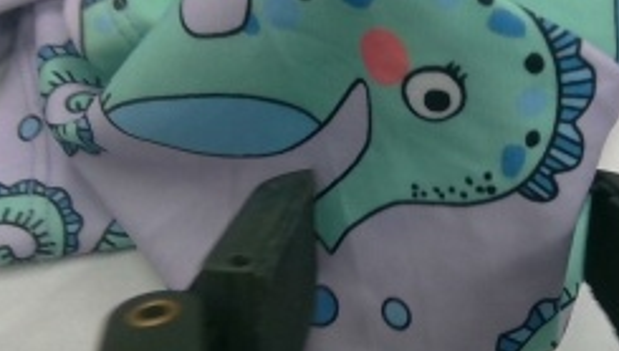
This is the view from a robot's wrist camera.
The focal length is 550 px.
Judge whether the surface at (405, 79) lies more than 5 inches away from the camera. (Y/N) N
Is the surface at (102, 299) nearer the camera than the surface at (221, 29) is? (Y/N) N
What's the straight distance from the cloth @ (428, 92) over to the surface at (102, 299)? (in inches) It comes to 3 inches.
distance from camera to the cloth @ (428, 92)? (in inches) 3 inches.
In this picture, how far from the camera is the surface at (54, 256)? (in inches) Roughly 5 inches from the viewpoint.
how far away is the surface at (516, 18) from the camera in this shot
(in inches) Roughly 3 inches from the viewpoint.
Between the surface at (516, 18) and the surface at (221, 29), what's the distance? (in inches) They're about 2 inches apart.
